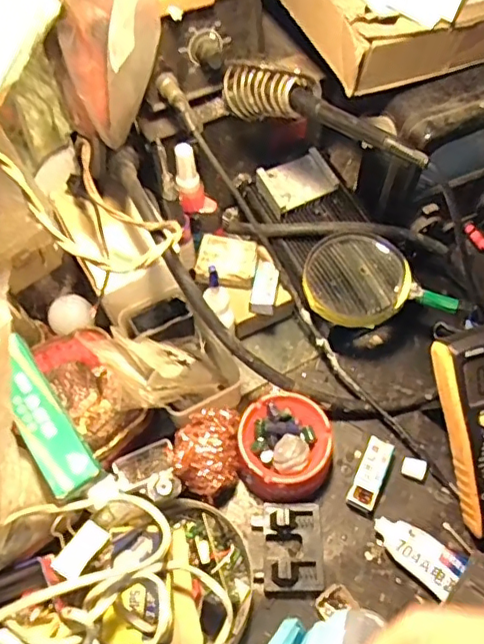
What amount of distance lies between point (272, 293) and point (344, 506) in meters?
0.20

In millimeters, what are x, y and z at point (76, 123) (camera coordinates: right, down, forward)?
(-146, -176, 502)

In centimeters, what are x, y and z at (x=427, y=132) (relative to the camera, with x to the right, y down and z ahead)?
(15.1, -15.5, 46.0)

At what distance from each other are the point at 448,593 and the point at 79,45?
509mm

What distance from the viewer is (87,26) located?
416 mm

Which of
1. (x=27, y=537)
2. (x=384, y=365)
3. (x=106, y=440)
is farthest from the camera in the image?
(x=384, y=365)

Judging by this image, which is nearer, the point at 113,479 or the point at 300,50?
the point at 113,479

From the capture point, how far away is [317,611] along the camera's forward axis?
44.0cm

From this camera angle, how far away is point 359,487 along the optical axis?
475 mm

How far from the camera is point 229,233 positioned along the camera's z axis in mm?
562

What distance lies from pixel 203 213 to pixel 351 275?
0.15 m

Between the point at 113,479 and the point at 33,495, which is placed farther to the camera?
the point at 113,479

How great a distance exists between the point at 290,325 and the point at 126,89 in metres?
0.27

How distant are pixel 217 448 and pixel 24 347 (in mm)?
180

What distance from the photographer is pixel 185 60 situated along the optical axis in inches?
19.12

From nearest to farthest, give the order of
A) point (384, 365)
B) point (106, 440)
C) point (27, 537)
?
point (27, 537) → point (106, 440) → point (384, 365)

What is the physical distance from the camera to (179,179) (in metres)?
0.50

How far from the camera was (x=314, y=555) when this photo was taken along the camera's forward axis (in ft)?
1.50

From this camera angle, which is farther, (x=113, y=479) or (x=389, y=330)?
(x=389, y=330)

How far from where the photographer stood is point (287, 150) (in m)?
0.58

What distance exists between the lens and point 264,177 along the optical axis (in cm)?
56.4

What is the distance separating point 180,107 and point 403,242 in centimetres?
23.8

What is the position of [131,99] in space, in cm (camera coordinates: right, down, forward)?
(-8.2, -16.5, 42.0)
